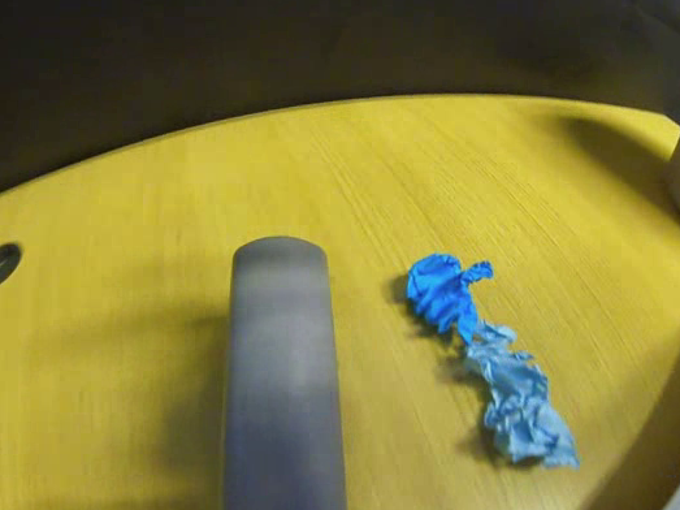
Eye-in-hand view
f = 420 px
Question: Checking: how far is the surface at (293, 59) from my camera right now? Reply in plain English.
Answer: The camera is separated from the surface at (293, 59) by 32.7 centimeters.

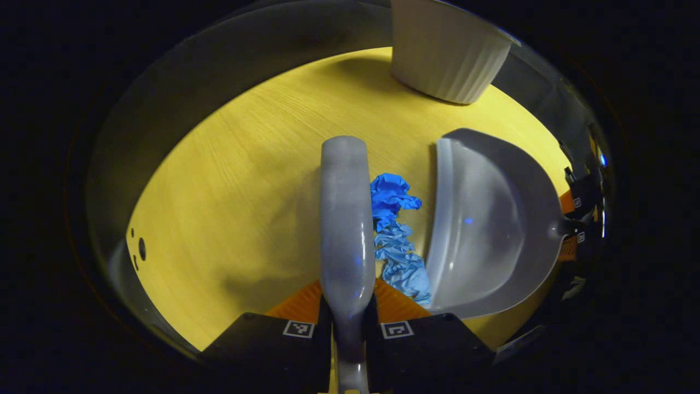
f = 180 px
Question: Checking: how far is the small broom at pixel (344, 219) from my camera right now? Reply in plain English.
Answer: The camera is separated from the small broom at pixel (344, 219) by 10.7 centimeters.

